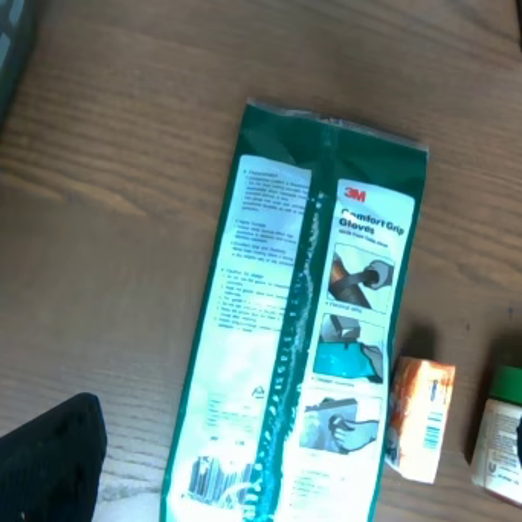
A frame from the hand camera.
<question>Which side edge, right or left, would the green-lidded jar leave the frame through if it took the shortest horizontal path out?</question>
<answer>right</answer>
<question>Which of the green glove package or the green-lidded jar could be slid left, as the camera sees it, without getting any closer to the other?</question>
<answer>the green glove package</answer>
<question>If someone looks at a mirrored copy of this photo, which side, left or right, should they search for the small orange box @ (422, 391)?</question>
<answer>left</answer>
